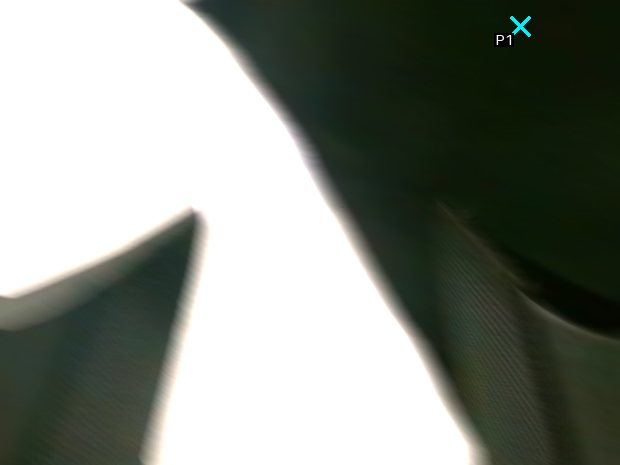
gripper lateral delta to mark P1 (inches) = 2.3 right
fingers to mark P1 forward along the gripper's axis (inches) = 1.9
